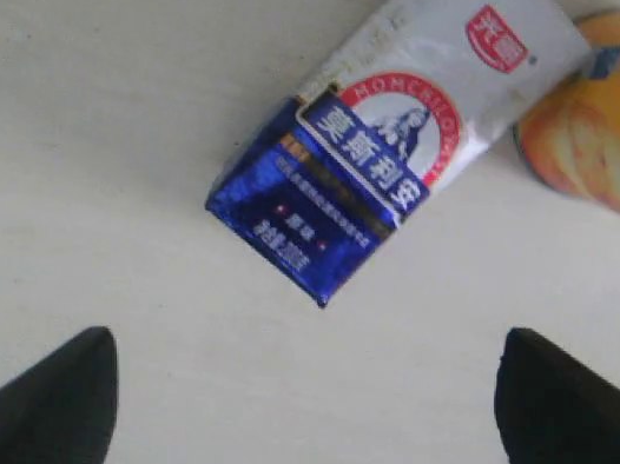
the spot at pixel x=327, y=317 depth	0.212m
distance between the spot at pixel x=472, y=359 and the spot at pixel x=111, y=265	0.136m
camera range to the spot at pixel x=470, y=247	0.209m
